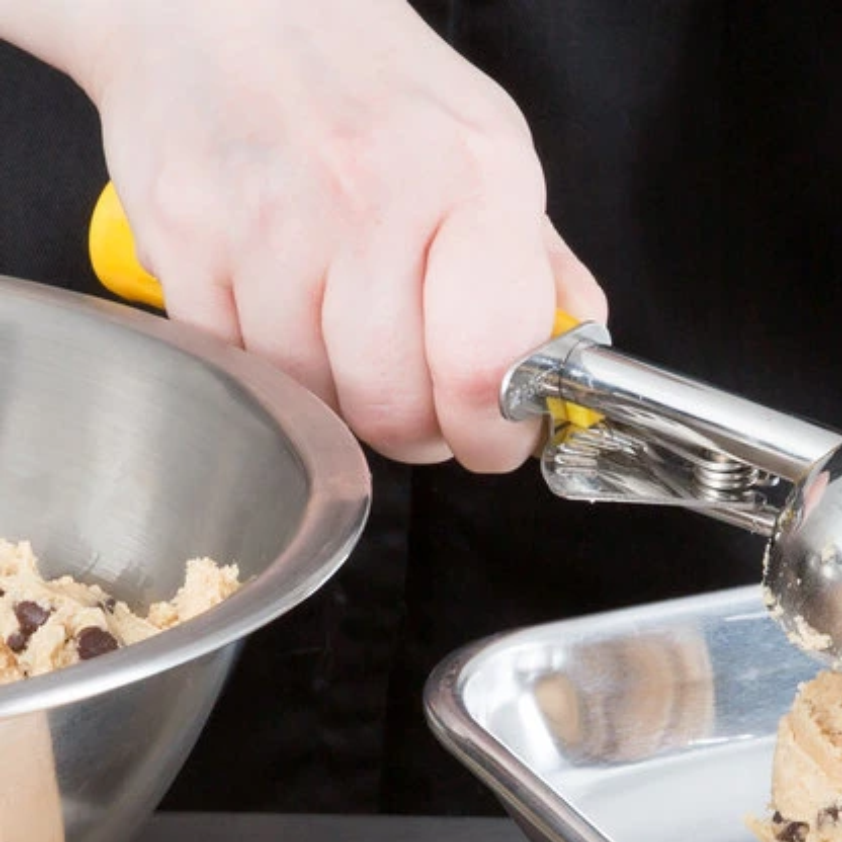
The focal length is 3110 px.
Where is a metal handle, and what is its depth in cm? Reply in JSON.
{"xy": [660, 403], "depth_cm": 58.6}
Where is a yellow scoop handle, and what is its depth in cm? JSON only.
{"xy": [150, 292], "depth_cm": 69.1}
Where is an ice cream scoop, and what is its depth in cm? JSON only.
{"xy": [802, 486], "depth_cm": 56.8}
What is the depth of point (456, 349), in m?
0.614
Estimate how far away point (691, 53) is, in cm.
79.4
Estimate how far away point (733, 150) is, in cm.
81.7
